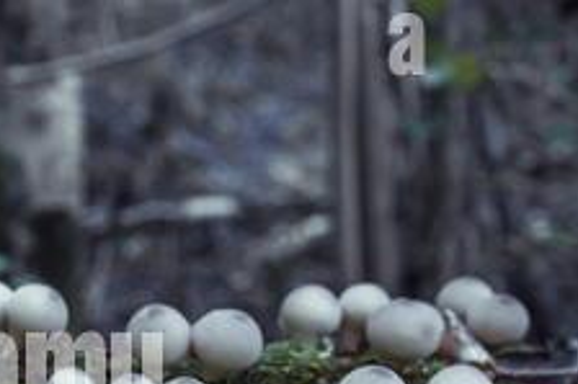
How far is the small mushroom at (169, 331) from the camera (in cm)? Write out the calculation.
Edges: (126, 329), (190, 329)
Actual size ≈ 2.4 cm
Apparent size = 190 - 126 = 64 px
Focal length ≈ 1820 px
Depth = focal length * actual size / apparent size = 1820 * 2.4 / 64 = 68.2 cm
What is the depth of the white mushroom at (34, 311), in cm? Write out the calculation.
Edges: (6, 308), (68, 309)
Actual size ≈ 2.3 cm
Apparent size = sqrt((68 - 6)^2 + (309 - 308)^2) = 62 px
Depth = focal length * actual size / apparent size = 1820 * 2.3 / 62 = 67.5 cm
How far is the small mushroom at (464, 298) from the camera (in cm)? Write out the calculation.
Edges: (442, 309), (480, 278)
Actual size ≈ 2.0 cm
Apparent size = sqrt((480 - 442)^2 + (309 - 278)^2) = 49 px
Depth = focal length * actual size / apparent size = 1820 * 2.0 / 49 = 74.3 cm
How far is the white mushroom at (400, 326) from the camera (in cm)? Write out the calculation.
Edges: (365, 329), (445, 329)
Actual size ≈ 3.0 cm
Apparent size = 445 - 365 = 80 px
Depth = focal length * actual size / apparent size = 1820 * 3.0 / 80 = 68.2 cm
